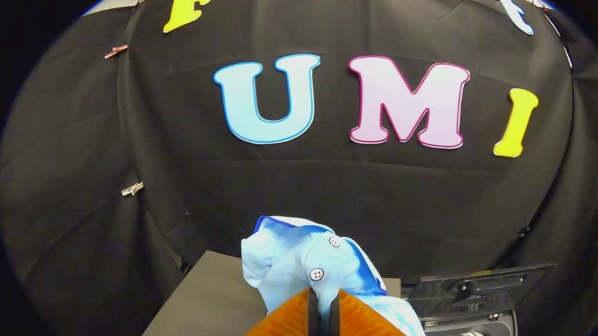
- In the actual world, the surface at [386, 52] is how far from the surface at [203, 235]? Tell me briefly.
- Around 1.172 m.
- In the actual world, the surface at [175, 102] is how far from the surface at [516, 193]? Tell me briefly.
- Around 1.412 m.
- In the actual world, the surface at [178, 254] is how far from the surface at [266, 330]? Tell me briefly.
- Around 1.259 m.
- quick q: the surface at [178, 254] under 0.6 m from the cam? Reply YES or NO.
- NO.
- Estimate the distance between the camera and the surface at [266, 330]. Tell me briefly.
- Close to 0.080 m.
